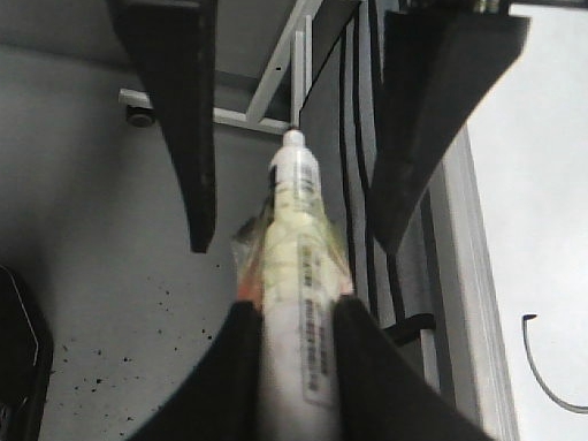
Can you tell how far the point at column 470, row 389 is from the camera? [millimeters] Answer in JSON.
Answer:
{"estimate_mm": 320}
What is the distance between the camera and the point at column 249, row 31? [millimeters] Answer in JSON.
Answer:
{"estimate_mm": 1033}
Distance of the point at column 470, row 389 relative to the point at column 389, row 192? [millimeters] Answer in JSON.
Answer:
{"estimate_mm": 207}
